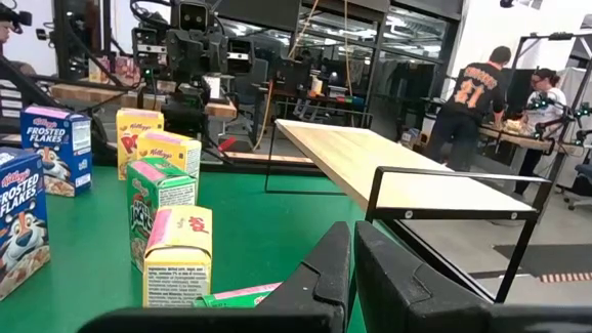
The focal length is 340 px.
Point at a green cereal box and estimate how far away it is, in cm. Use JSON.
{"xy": [160, 184], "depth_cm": 31.6}
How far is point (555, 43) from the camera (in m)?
3.850
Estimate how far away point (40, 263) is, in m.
0.345
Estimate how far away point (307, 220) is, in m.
0.575
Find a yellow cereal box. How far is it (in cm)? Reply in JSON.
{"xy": [171, 147], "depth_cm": 44.8}
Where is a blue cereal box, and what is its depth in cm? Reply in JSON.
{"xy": [55, 129], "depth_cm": 47.4}
